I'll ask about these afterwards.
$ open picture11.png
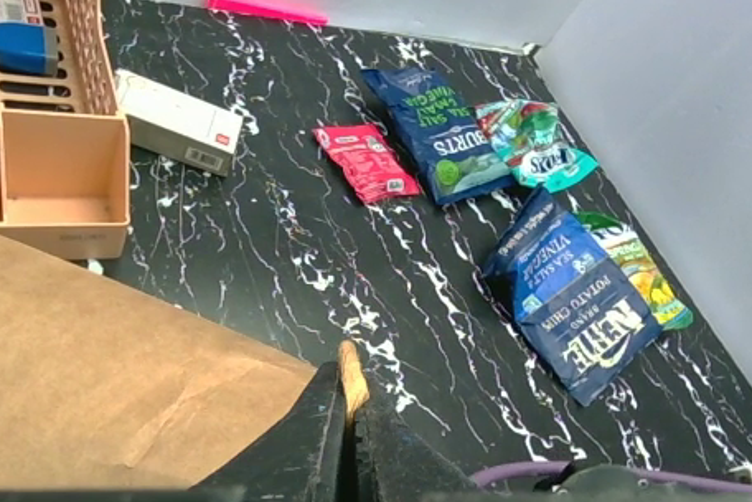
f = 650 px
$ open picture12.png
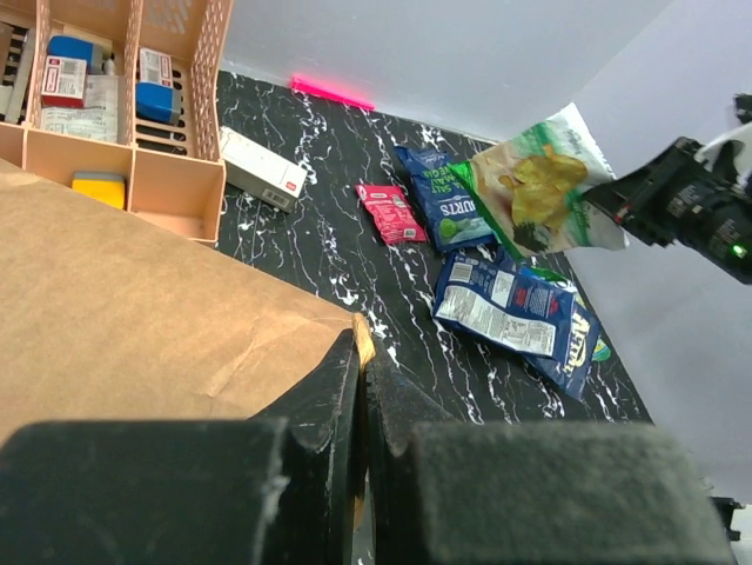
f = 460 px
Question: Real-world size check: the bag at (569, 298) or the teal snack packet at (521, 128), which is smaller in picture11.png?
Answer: teal snack packet

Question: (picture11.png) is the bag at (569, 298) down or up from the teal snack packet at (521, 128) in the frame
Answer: down

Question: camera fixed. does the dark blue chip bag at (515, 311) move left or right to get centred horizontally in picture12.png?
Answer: left

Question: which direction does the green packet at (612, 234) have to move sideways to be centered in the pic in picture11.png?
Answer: left

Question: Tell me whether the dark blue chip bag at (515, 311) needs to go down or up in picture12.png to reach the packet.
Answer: up

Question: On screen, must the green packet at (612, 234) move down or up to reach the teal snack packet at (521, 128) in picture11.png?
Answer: up

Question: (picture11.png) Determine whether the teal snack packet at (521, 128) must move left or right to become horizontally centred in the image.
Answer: left

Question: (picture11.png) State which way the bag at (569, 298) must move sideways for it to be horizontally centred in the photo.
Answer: left

